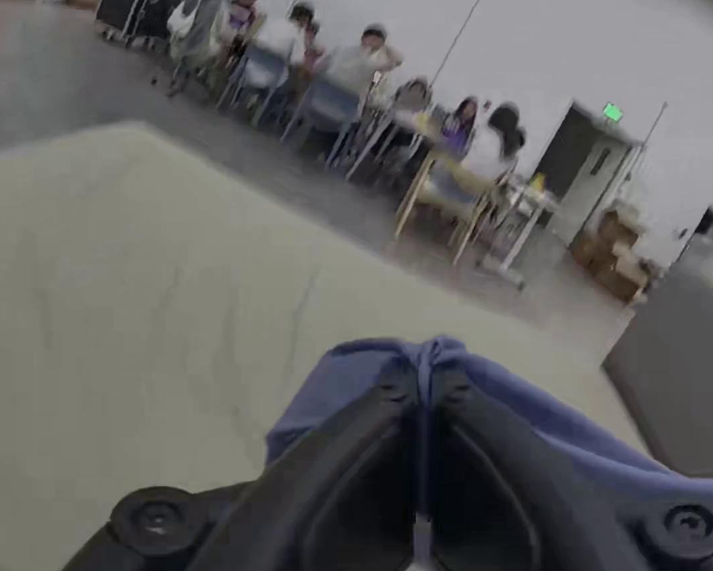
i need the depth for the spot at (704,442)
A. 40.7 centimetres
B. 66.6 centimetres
B. 66.6 centimetres

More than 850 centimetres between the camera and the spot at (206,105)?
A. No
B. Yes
A. No

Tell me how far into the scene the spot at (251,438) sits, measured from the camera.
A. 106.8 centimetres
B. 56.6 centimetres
B. 56.6 centimetres

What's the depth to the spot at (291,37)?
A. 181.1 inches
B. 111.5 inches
B. 111.5 inches

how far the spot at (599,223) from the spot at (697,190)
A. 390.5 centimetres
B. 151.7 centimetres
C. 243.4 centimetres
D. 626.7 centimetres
C. 243.4 centimetres

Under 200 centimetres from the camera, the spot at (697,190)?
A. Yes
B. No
B. No

